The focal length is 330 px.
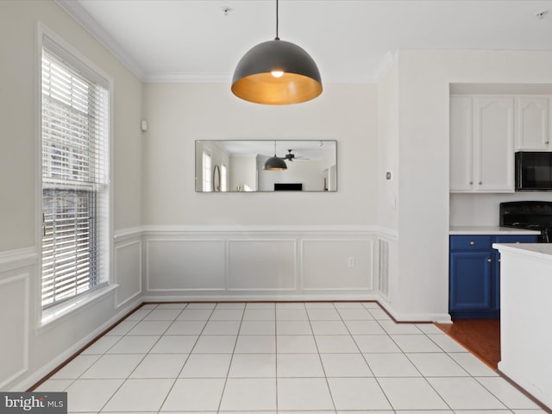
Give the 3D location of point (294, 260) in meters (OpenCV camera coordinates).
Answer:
(0.23, 0.65, 3.99)

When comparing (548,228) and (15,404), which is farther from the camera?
(548,228)

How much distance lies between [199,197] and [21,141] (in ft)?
6.74

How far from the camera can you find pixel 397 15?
8.83 ft

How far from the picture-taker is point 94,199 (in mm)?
3020

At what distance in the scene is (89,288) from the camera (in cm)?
290

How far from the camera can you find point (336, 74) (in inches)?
152

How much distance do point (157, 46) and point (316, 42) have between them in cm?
156

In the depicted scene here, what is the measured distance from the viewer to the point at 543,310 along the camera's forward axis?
1.94 meters

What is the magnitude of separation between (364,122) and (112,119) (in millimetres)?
2790

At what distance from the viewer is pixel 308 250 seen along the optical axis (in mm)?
3992

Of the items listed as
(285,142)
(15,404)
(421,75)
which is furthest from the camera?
(285,142)

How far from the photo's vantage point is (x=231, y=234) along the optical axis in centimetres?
397

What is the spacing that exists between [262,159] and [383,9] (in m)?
1.98

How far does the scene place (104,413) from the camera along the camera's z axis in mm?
1883

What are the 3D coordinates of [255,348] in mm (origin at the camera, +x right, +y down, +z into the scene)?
(-169, 1176, 2727)

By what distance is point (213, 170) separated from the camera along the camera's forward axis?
156 inches

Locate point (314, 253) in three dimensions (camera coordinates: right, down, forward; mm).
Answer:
(468, 563, 3992)

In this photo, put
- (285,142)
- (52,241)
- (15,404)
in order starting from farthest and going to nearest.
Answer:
(285,142) > (52,241) > (15,404)

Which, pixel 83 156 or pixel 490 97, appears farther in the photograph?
pixel 490 97

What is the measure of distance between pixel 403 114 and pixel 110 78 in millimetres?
2891

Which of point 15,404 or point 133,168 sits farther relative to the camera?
point 133,168

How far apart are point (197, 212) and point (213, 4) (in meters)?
2.23
